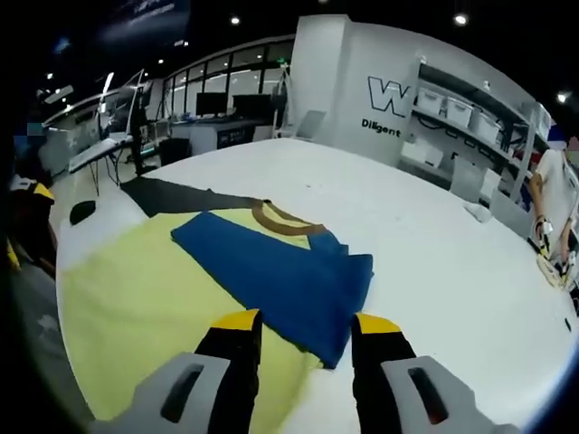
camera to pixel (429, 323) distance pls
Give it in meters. 0.184
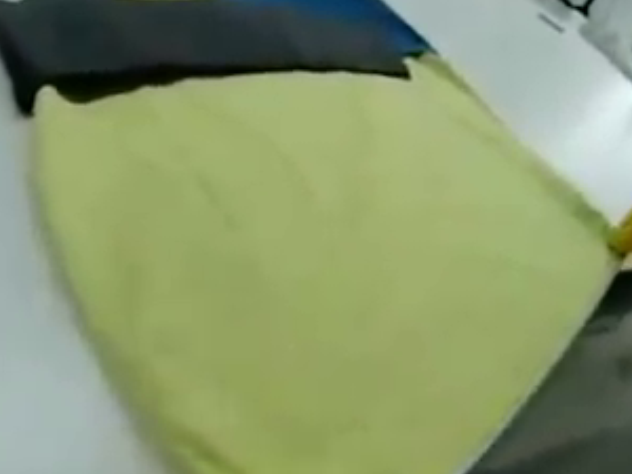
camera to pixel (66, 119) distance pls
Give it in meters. 0.190
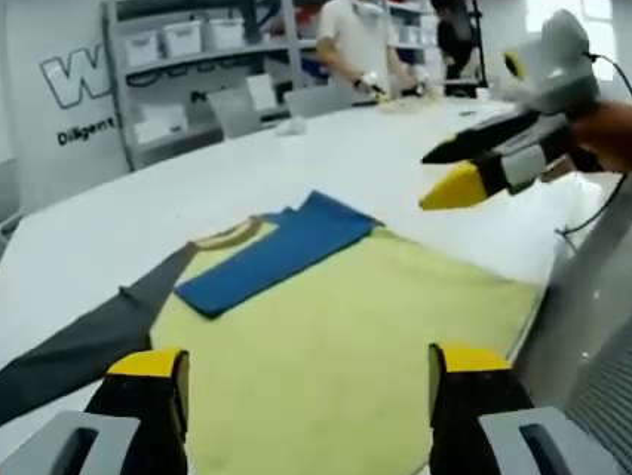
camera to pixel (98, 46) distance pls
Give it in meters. 1.765
